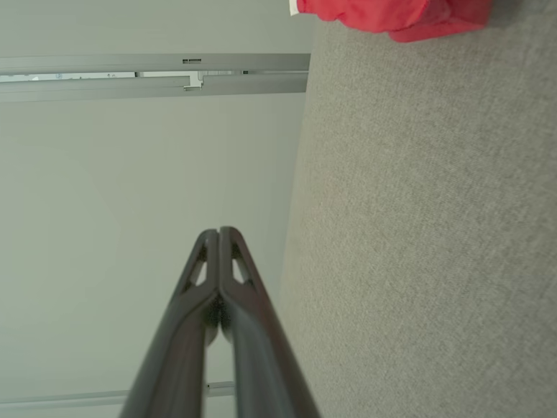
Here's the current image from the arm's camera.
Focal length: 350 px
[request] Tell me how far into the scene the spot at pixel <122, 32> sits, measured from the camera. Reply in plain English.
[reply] Roughly 0.58 metres from the viewpoint.
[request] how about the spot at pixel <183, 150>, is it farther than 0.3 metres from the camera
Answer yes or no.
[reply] Yes.
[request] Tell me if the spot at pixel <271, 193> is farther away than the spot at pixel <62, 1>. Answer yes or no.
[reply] Yes.
